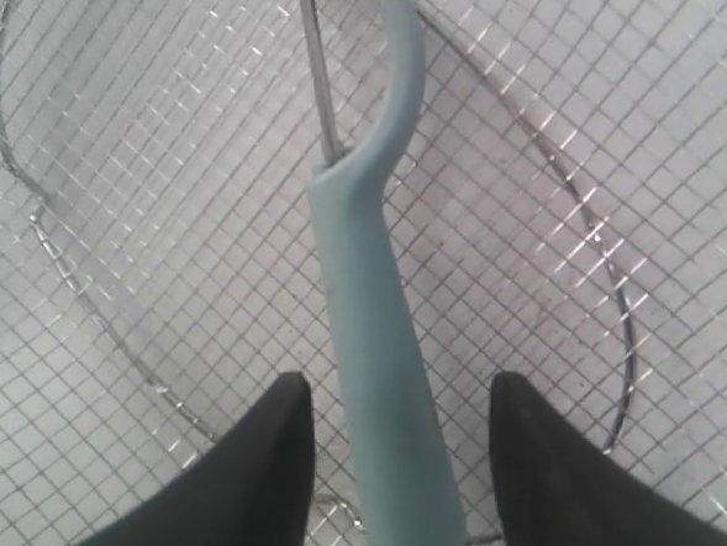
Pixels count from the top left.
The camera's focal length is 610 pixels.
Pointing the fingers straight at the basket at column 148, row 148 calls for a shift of 2.8 inches left and 1.8 inches up.
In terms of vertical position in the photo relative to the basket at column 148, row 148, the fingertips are further down.
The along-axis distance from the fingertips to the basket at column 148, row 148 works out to 3.2 inches.
